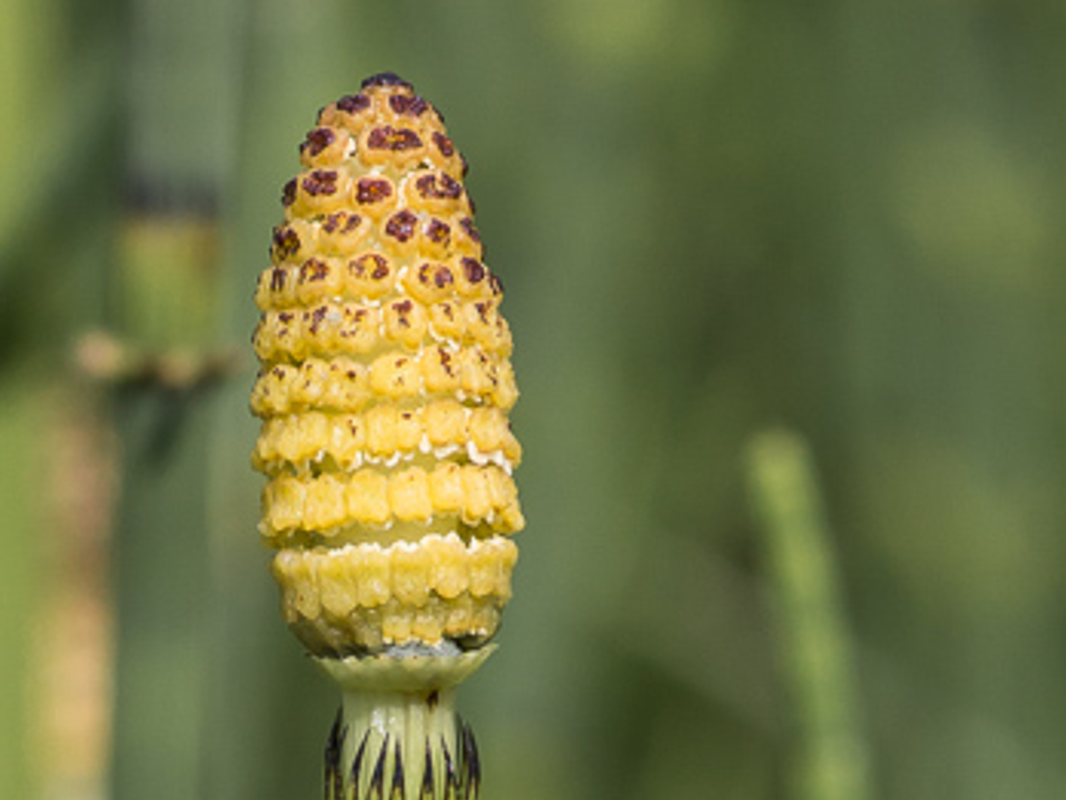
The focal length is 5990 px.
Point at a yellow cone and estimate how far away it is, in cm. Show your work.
Location: (387, 396)
Endpoints: (369, 78), (399, 666)
Size in the image = √((399 − 369)² + (666 − 78)²) = 589 px
Physical size ≈ 1.8 cm
Depth = focal length × physical size / size in the image = 5990 × 1.8 / 589 = 18.3 cm
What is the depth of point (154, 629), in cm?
28.3
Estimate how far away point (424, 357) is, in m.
0.184
